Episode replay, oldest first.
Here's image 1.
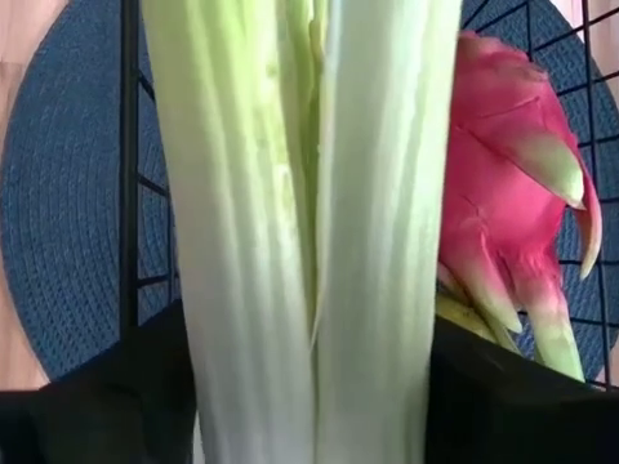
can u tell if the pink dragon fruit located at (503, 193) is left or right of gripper From what I can see, right.
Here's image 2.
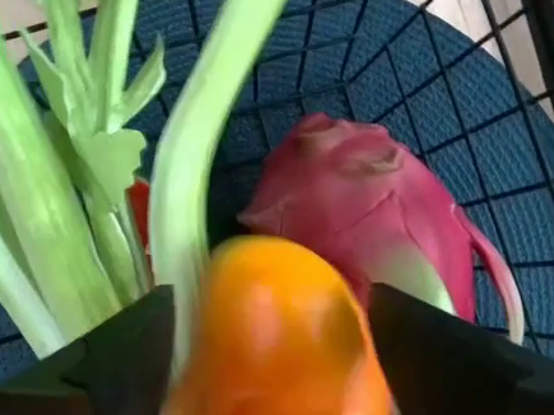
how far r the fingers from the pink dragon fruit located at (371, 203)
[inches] 2.1 inches from the fingertips.
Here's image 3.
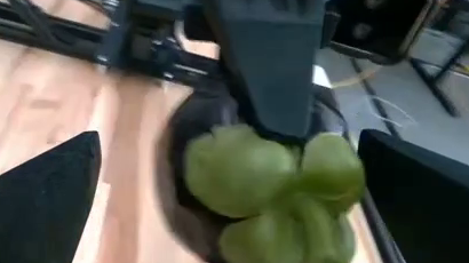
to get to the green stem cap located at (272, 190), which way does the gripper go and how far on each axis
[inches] 0.4 inches to the right, 0.3 inches down and 0.4 inches back from the fingertips.
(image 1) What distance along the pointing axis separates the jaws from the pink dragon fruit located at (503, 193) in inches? The pink dragon fruit located at (503, 193) is 2.7 inches ahead.
